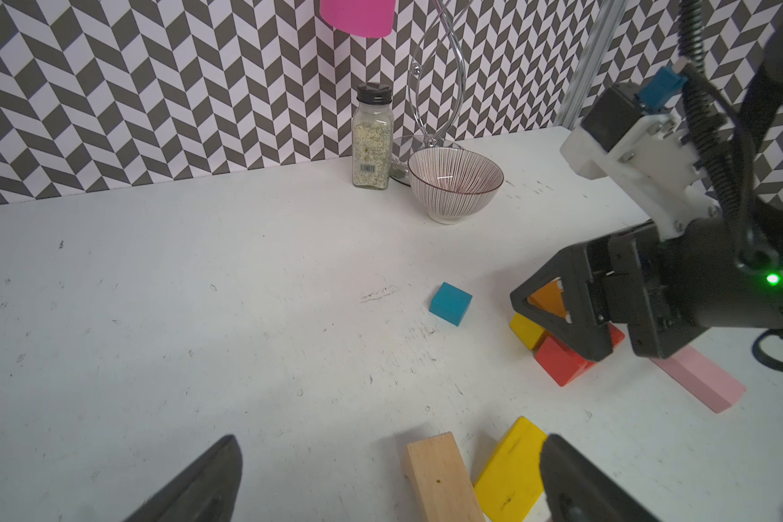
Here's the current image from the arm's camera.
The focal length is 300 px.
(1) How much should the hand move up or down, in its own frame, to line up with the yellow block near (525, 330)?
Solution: Move the gripper 0.066 m down.
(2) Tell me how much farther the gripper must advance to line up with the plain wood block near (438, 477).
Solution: 0.041 m or so.
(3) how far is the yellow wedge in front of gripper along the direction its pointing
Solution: I'd say 0.050 m.
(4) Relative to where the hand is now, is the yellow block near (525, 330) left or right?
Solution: For the yellow block near (525, 330), it's right.
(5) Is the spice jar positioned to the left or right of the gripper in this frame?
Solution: I'd say left.
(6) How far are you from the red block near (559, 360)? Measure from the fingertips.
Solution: The gap is 0.198 m.
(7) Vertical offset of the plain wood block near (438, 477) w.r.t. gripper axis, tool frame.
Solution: Roughly 0.077 m down.
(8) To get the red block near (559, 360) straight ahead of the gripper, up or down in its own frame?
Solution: You'd move down.
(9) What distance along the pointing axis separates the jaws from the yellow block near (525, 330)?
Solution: About 0.153 m.
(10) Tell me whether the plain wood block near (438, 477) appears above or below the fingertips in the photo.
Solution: The plain wood block near (438, 477) appears below the fingertips in the photo.
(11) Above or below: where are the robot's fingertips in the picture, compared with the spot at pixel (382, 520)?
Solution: The robot's fingertips appear above the spot at pixel (382, 520) in the picture.
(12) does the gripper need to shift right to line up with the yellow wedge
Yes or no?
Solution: yes
